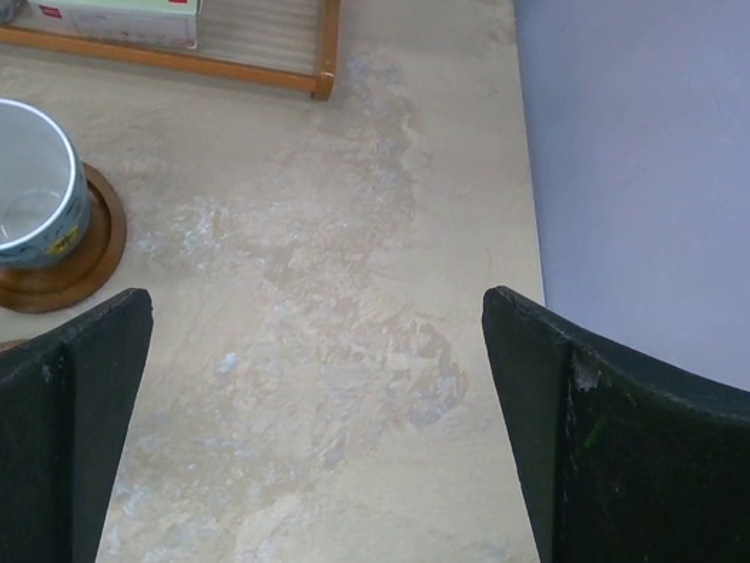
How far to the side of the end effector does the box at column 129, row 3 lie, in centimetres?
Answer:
Close to 12.7 cm to the left.
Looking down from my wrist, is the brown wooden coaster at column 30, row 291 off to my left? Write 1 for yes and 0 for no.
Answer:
1
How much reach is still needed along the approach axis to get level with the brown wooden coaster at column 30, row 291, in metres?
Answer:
Roughly 0.120 m ahead of the tips.
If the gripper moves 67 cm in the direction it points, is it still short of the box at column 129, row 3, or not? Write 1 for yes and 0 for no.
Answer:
0
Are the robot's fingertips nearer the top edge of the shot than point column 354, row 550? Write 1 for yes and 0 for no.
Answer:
1.
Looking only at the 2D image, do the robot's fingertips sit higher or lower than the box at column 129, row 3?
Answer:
The robot's fingertips are lower in the 2D image.
